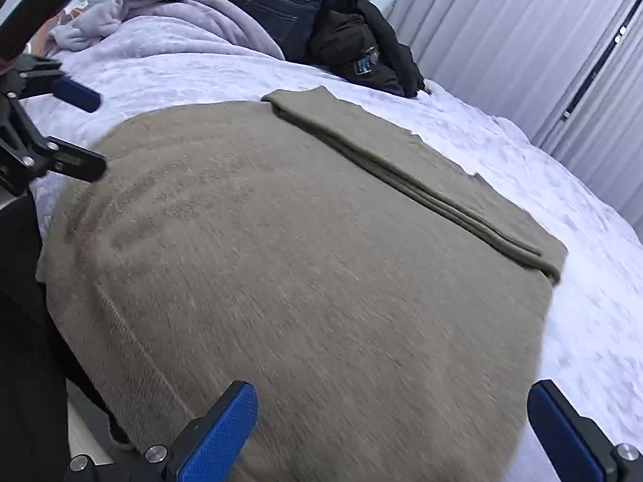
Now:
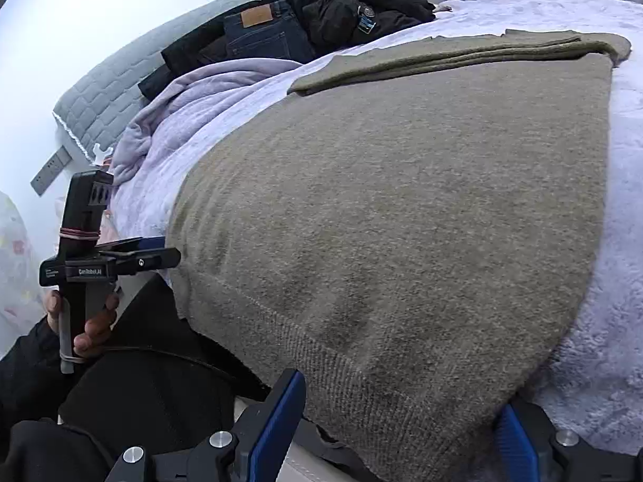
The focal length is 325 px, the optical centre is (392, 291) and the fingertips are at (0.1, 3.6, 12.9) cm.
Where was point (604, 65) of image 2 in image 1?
[546, 295]
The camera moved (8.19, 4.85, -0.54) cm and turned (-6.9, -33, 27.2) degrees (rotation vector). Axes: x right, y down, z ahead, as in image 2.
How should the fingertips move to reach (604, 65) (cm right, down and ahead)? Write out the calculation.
Same point in image 1: (546, 295)
Lens distortion: too large to triangulate
Depth ≈ 15.3 cm
Right of the camera ≈ 15.4 cm
Down from the camera ≈ -16.4 cm
Offset = (right, down, depth) - fingertips = (15.4, -16.4, 15.3) - (0.1, 3.6, 12.9) = (15.3, -20.0, 2.4) cm
Between the fingers? no
